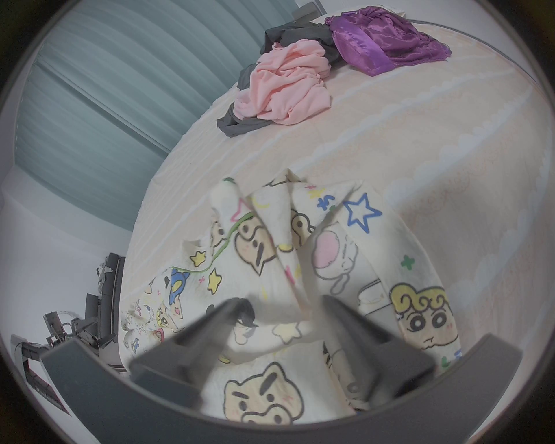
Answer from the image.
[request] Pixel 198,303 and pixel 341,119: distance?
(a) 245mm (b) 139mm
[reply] (a)
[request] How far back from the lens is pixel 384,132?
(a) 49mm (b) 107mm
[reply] (b)
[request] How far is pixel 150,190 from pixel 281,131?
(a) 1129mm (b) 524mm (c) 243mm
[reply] (a)
